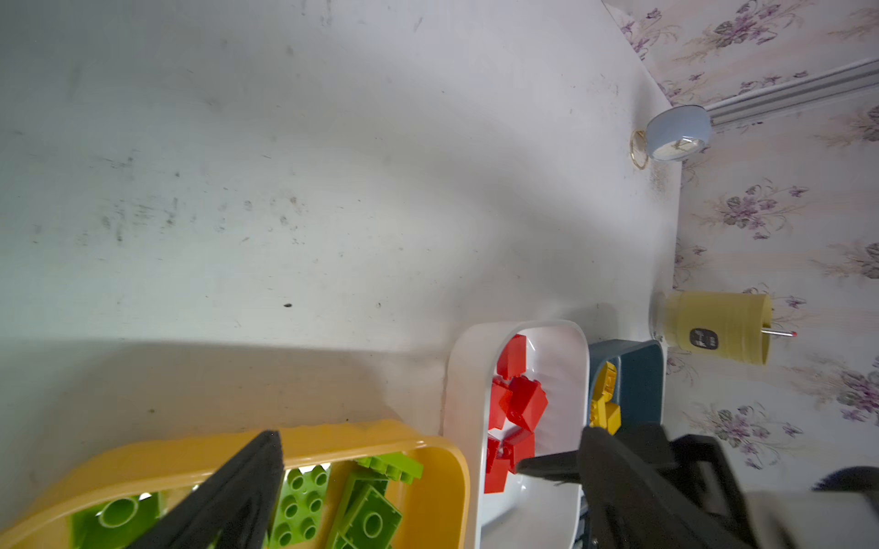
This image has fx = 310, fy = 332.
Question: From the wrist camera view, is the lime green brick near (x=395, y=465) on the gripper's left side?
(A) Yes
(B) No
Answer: A

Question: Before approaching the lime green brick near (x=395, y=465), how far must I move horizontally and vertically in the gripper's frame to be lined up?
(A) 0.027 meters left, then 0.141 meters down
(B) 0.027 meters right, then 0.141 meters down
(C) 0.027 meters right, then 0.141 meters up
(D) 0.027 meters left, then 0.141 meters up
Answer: A

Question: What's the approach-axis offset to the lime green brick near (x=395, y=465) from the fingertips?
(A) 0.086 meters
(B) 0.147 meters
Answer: A

